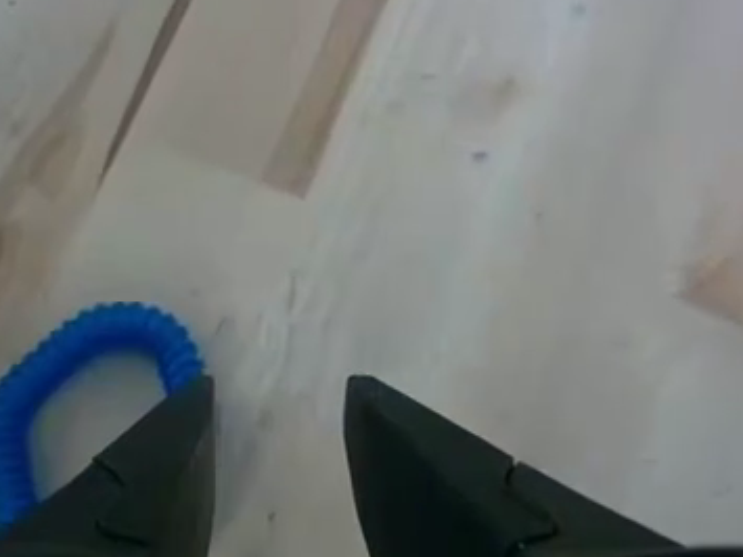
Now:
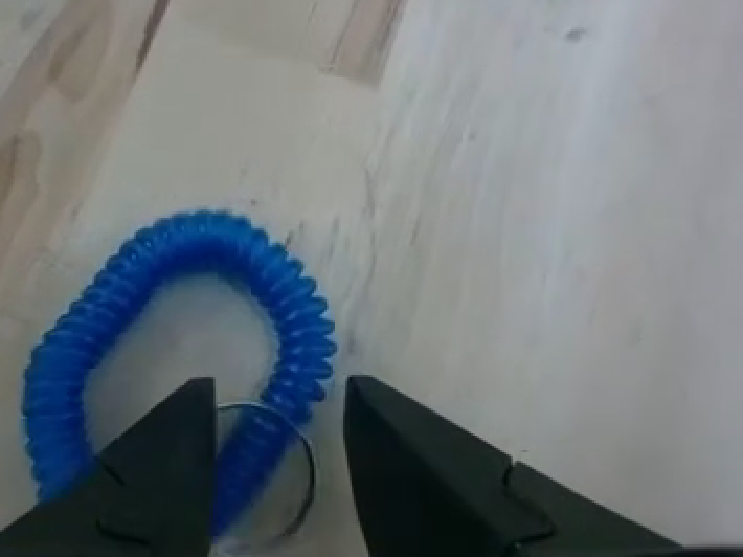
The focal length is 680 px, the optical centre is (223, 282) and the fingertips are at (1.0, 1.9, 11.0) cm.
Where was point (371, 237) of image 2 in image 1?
[289, 328]
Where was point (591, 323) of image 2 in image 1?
[466, 409]
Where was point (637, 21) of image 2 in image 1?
[535, 145]
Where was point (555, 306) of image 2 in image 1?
[438, 393]
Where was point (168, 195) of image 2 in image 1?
[123, 283]
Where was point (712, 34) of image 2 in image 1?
[599, 159]
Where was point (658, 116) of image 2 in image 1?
[544, 230]
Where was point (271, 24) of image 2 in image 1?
[218, 141]
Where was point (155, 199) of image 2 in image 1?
[111, 286]
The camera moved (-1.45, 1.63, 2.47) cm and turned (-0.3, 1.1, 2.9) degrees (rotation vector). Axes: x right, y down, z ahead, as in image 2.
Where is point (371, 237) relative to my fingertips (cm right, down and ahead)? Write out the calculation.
Match in image 1: (289, 328)
Lens distortion: small
Without the rotation = (289, 328) rotated by (0.3, -1.1, -2.9) degrees = (278, 321)
Disparity in x = 278 - 371 = -93 px
Pixels from centre = 278 - 223 = 55 px
Depth = (focal length * move right - pixels from centre * move ahead) / disparity = (680 * (-1.45) - 55 * 2.47) / (-93) = (-986 - 135.85) / (-93) = -1121.85 / (-93) = 12.1 cm
Right of the camera = (x - centre x) * depth / focal length = (371 - 223) * 12.1 / 680 = 2.6 cm
Down from the camera = (y - centre y) * depth / focal length = (237 - 282) * 12.1 / 680 = -0.8 cm
Offset = (right, down, depth) - fingertips = (2.6, -0.8, 12.1) - (1.0, 1.9, 11.0) = (1.6, -2.7, 1.1) cm
Between the fingers? no
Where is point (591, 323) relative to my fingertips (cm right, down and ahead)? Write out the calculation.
Match in image 1: (466, 409)
Lens distortion: small
Without the rotation = (466, 409) rotated by (0.3, -1.1, -2.9) degrees = (457, 392)
Disparity in x = 457 - 591 = -134 px
Pixels from centre = 457 - 223 = 234 px
Depth = (focal length * move right - pixels from centre * move ahead) / disparity = (680 * (-1.45) - 234 * 2.47) / (-134) = (-986 - 577.98) / (-134) = -1563.98 / (-134) = 11.7 cm
Right of the camera = (x - centre x) * depth / focal length = (591 - 223) * 11.7 / 680 = 6.3 cm
Down from the camera = (y - centre y) * depth / focal length = (323 - 282) * 11.7 / 680 = 0.7 cm
Offset = (right, down, depth) - fingertips = (6.3, 0.7, 11.7) - (1.0, 1.9, 11.0) = (5.3, -1.2, 0.7) cm
Between the fingers? no
